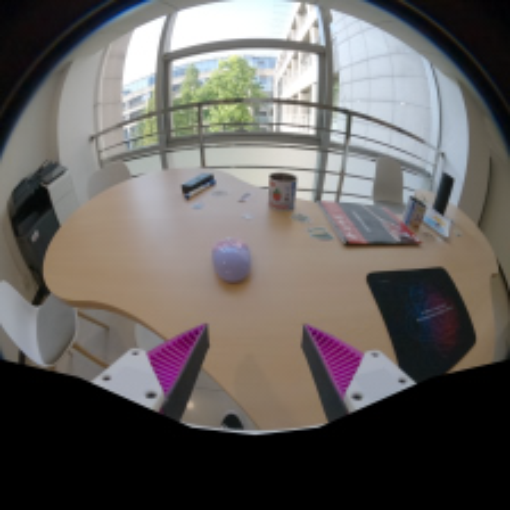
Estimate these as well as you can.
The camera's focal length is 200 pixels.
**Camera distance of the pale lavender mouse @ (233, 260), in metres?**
approx. 0.312 m

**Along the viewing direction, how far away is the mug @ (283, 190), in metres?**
approx. 0.470 m

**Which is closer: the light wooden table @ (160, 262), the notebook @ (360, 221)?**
the light wooden table

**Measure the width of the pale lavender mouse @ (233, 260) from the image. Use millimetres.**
approx. 63 mm

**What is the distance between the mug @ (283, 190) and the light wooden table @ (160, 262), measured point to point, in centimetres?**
approx. 32.8 cm

